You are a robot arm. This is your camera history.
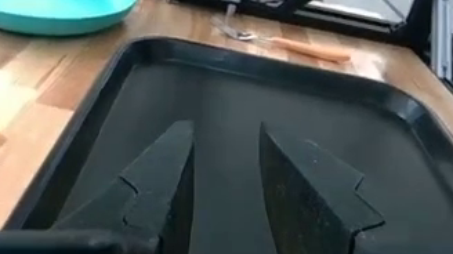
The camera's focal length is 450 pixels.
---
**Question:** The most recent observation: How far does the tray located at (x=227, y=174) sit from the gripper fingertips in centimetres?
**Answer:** 26.9

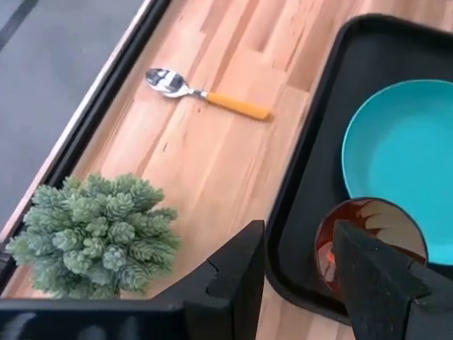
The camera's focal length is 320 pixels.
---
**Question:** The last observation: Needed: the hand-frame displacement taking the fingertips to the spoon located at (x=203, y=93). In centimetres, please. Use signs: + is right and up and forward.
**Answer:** -11.7, 1.3, 39.6

